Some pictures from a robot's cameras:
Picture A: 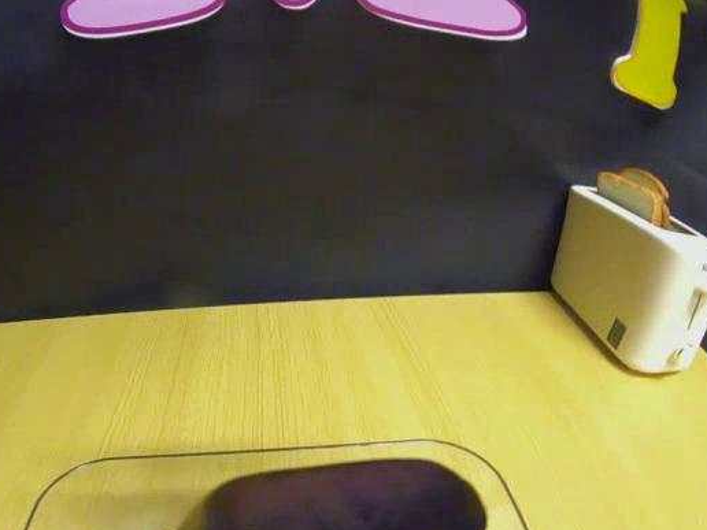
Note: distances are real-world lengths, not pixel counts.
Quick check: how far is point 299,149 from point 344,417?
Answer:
25.7 cm
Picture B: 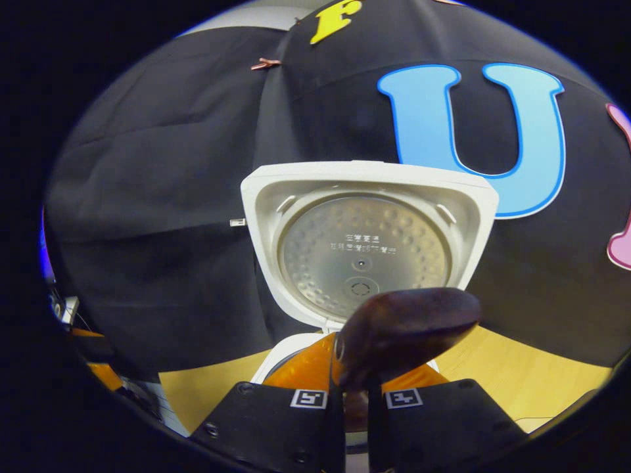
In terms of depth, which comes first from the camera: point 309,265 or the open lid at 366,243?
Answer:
The open lid at 366,243
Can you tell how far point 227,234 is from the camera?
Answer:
86.1 cm
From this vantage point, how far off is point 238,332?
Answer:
91.7 cm
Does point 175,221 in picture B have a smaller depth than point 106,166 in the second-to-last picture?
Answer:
No
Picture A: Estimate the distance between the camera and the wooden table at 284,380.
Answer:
37.4 cm
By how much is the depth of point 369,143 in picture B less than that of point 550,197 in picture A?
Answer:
10.4 cm
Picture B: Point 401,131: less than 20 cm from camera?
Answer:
No
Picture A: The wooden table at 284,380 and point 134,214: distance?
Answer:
22.3 cm
